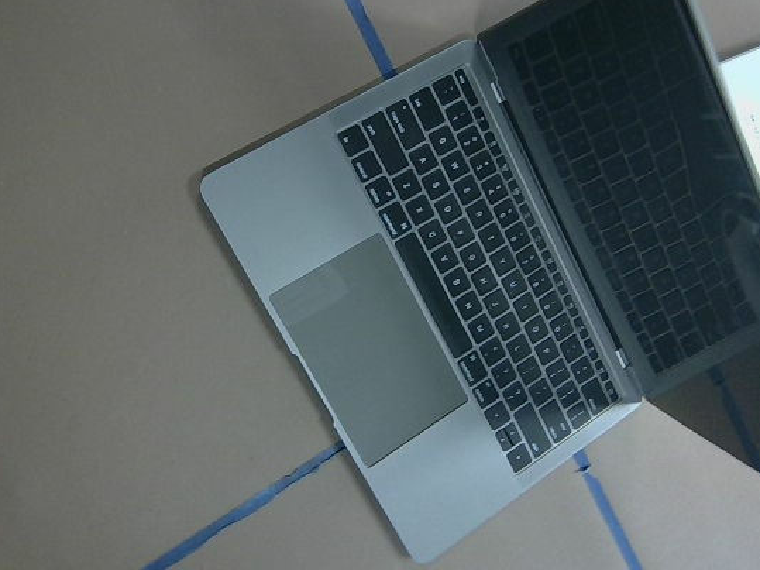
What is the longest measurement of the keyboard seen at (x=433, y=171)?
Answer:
Around 27.5cm, longest side.
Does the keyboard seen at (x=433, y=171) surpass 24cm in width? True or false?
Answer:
False.
